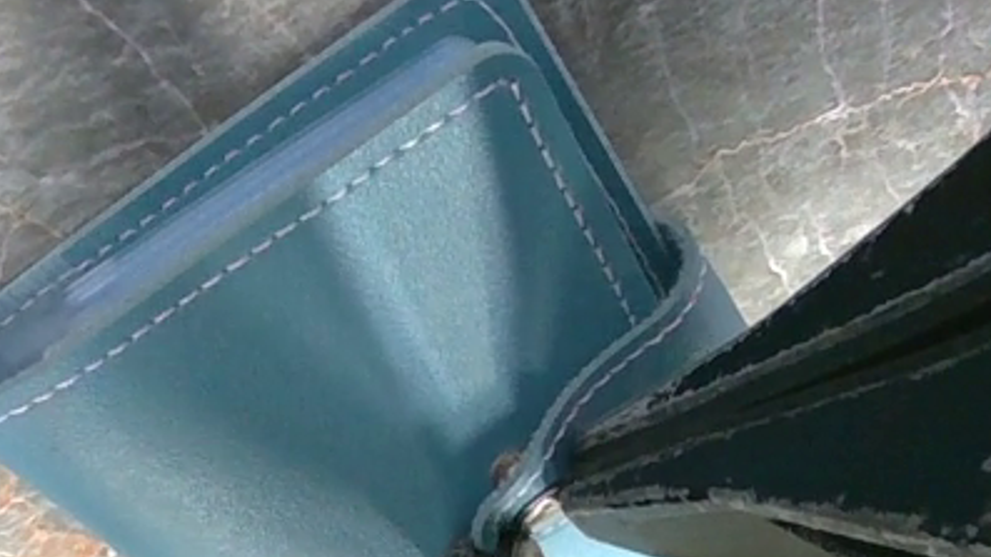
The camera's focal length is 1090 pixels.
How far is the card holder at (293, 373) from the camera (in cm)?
13.0
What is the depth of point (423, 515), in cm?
13.9
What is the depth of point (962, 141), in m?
0.15
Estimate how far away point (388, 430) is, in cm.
12.9
